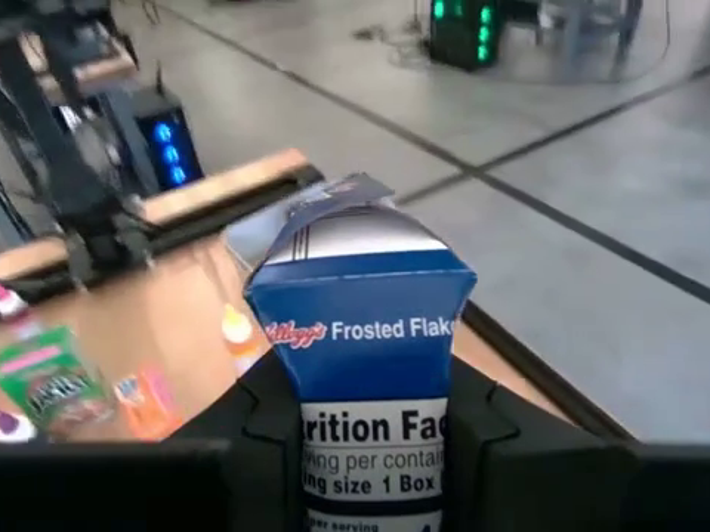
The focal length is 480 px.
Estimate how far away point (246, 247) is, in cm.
67.8
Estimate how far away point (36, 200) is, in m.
2.274
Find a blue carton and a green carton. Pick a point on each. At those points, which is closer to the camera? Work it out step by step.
Blue carton: pixel (360, 285), depth ≈ 7.3 cm
Green carton: pixel (48, 379), depth ≈ 47.4 cm
Depths: 7.3 < 47.4
Closer to the camera: blue carton
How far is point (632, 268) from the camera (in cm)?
175.3
